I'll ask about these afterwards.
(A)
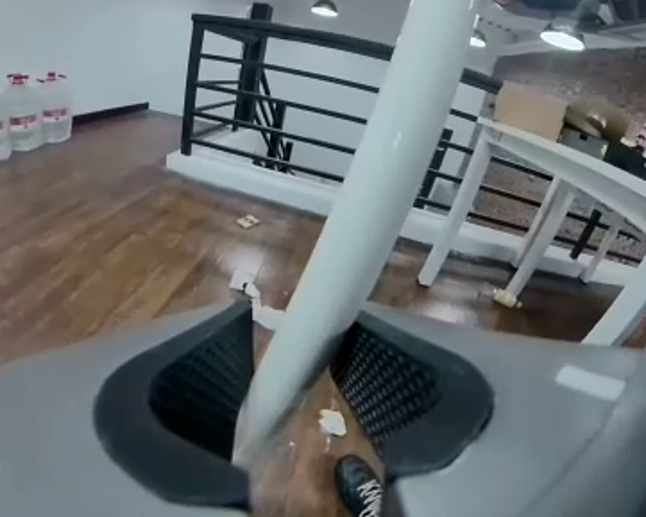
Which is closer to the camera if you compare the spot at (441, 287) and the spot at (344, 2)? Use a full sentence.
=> Between the spot at (441, 287) and the spot at (344, 2), the one closer to the camera is the spot at (441, 287).
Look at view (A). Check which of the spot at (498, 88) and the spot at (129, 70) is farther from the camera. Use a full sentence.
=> Seen from the camera, of the spot at (498, 88) and the spot at (129, 70) the further one is the spot at (129, 70).
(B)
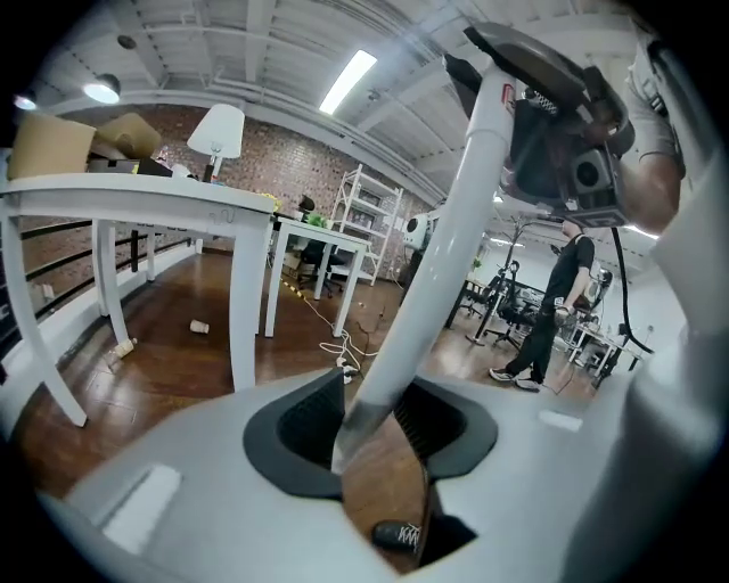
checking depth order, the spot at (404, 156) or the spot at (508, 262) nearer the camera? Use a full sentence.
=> Depth-wise, of the spot at (404, 156) and the spot at (508, 262), the nearer is the spot at (508, 262).
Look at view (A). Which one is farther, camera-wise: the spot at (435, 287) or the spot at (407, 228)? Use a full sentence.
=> Ranking the spot at (435, 287) and the spot at (407, 228) by depth, the farther comes out as the spot at (407, 228).
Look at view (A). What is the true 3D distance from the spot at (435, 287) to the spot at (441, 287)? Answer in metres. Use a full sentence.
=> As the crow flies, the spot at (435, 287) to the spot at (441, 287) is 0.03 m.
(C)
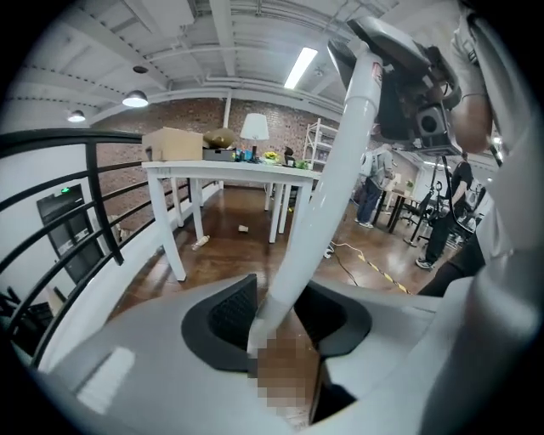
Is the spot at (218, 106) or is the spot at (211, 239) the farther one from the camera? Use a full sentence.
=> Of the spot at (218, 106) and the spot at (211, 239), the more remote from the camera is the spot at (218, 106).
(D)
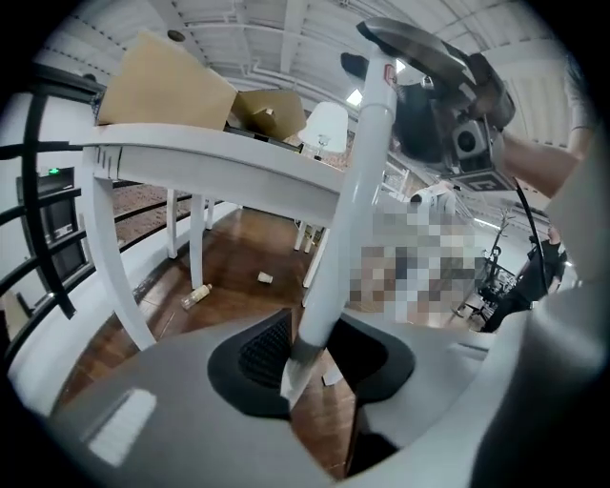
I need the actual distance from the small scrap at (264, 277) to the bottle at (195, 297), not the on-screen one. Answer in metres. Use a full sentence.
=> The small scrap at (264, 277) and the bottle at (195, 297) are 0.50 m apart.
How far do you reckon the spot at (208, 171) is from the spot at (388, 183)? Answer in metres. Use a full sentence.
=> The Euclidean distance from the spot at (208, 171) to the spot at (388, 183) measures 4.18 m.
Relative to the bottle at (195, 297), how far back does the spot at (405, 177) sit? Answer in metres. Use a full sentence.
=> The spot at (405, 177) sits deeper in the scene than the bottle at (195, 297), by 2.08 m.
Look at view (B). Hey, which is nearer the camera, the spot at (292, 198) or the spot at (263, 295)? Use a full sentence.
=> Comparing how far the spot at (292, 198) and the spot at (263, 295) are from the camera, the nearer is the spot at (263, 295).
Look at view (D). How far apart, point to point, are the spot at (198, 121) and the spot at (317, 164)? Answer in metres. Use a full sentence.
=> The Euclidean distance from the spot at (198, 121) to the spot at (317, 164) measures 0.24 m.
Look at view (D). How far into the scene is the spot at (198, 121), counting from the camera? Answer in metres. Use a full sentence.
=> The spot at (198, 121) appears at a camera distance of 0.17 m.
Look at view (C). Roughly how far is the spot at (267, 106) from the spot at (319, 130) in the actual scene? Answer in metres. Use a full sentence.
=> As the crow flies, the spot at (267, 106) to the spot at (319, 130) is 1.50 m.
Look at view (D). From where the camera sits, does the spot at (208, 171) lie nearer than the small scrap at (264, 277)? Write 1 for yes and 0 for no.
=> 1
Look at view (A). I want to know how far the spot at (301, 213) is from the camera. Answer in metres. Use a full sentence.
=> From the look of it, the spot at (301, 213) is 1.56 m from the camera.
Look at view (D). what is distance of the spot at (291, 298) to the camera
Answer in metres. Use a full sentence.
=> In camera coordinates, the spot at (291, 298) has a depth of 1.02 m.
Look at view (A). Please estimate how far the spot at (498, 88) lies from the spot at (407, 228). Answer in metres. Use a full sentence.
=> The spot at (407, 228) lies at a distance from the spot at (498, 88) of about 0.94 m.
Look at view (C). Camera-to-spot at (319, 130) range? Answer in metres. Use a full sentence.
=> In camera coordinates, the spot at (319, 130) has a depth of 2.65 m.
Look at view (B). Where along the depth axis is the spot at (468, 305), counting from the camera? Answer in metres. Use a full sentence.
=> The distance between the lens and the spot at (468, 305) is 3.97 m.
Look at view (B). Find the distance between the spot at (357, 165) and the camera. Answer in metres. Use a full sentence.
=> The estimated depth of the spot at (357, 165) from the camera is 3.11 m.
